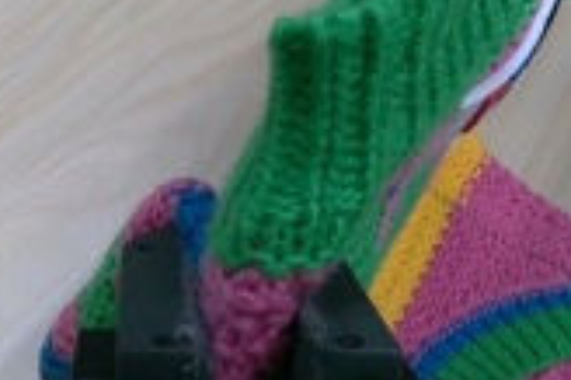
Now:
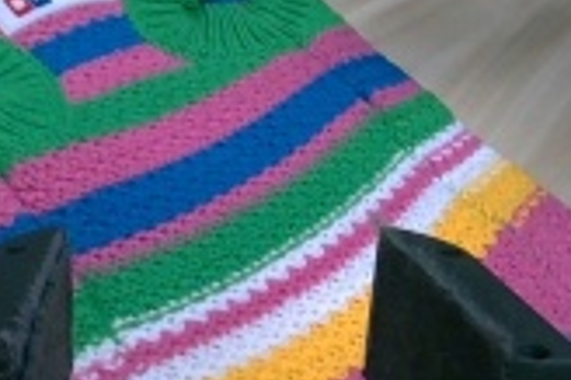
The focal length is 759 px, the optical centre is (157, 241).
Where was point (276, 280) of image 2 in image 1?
hidden
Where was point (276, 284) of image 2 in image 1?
hidden
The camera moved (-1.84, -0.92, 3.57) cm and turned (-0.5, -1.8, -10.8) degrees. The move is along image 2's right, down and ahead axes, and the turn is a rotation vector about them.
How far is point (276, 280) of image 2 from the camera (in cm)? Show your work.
Match in image 1: hidden, so can't triangulate
Depth by eye ≈ 18.0 cm
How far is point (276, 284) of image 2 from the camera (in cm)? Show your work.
Match in image 1: hidden, so can't triangulate
Depth by eye ≈ 17.9 cm
